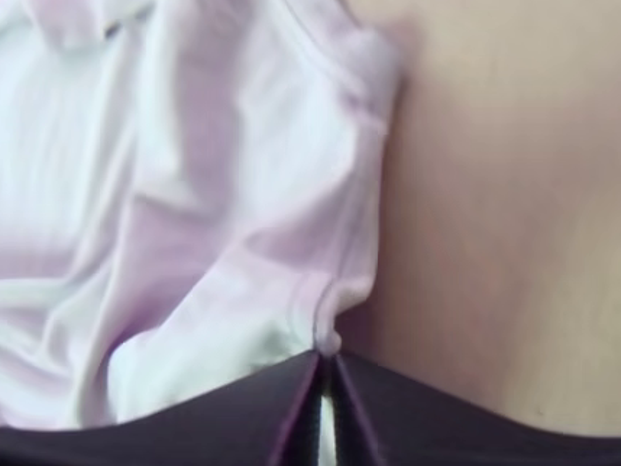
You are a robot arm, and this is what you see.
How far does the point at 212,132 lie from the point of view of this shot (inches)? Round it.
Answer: It's 8 in away.
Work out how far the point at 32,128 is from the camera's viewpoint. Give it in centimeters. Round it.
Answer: About 29 cm from the camera.
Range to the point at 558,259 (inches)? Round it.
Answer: About 6 in from the camera.
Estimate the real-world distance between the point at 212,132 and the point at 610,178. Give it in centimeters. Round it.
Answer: Best guess: 16 cm.
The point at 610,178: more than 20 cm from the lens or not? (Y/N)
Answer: N
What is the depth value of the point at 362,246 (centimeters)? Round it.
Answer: It's about 17 cm away.
